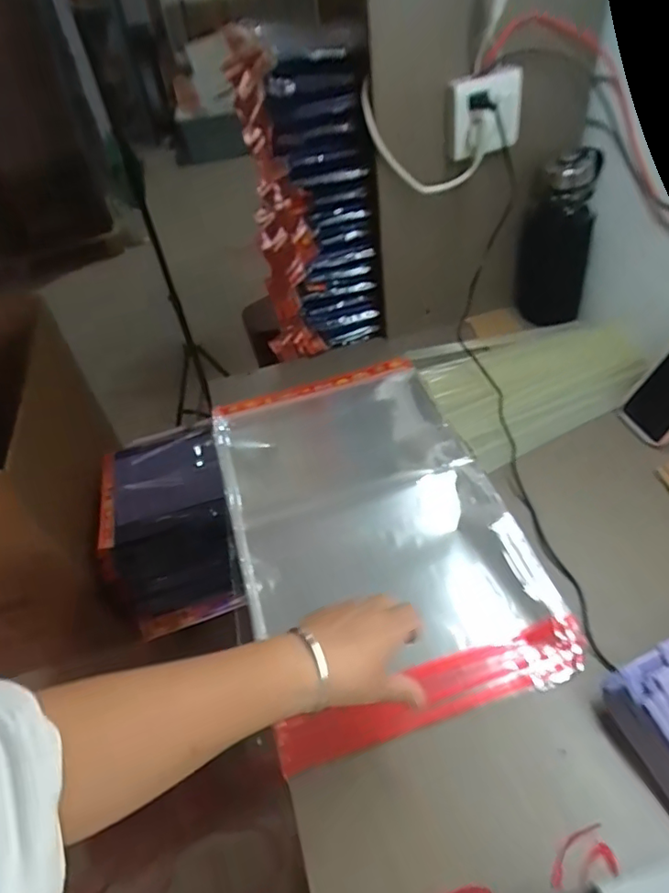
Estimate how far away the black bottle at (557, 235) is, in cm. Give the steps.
Edge pixels: (571, 150), (542, 326)
True span ≈ 26.3 cm
Span in the image = sqrt((571 - 542)^2 + (326 - 150)^2) = 178 px
Focal length ≈ 550 px
Depth = focal length * true span / span in the image = 550 * 26.3 / 178 = 81.3 cm
